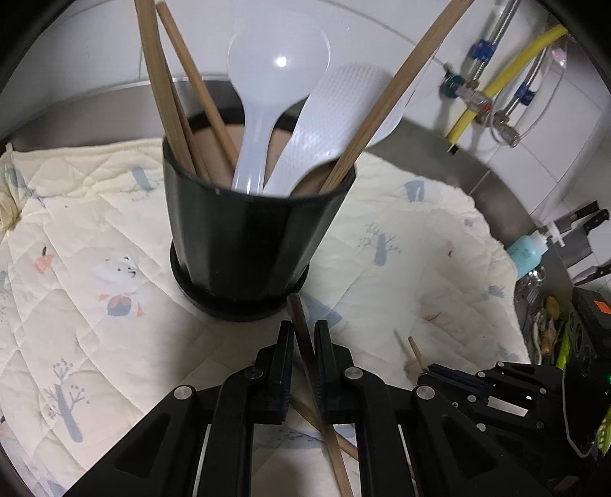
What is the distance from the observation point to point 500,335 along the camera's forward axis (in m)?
0.241

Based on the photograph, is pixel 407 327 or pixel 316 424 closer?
pixel 316 424

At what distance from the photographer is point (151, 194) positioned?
0.195m

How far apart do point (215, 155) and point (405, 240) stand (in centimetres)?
23.5

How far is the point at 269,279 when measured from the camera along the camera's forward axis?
5.15 inches

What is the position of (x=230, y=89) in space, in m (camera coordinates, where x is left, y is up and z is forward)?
(0.070, 0.164, 0.166)

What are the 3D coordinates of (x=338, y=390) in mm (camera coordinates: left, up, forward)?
(-12, -44, 75)

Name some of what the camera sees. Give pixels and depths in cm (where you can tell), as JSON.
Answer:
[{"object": "blue bottle", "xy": [529, 250]}, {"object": "wooden chopstick", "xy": [300, 317]}, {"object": "black utensil holder", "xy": [252, 237], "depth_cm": 9.6}, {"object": "quilted cloth", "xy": [95, 237]}, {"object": "yellow hose", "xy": [507, 72]}]

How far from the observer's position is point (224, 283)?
12.8cm

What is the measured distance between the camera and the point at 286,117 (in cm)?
13.8

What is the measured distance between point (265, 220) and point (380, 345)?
0.497 feet

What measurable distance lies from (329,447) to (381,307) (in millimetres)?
131

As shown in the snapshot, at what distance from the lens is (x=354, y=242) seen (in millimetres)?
243

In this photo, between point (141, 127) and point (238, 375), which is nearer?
point (238, 375)

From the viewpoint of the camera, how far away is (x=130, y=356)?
0.119m

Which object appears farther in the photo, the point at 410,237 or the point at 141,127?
the point at 410,237

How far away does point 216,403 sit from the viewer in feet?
0.208
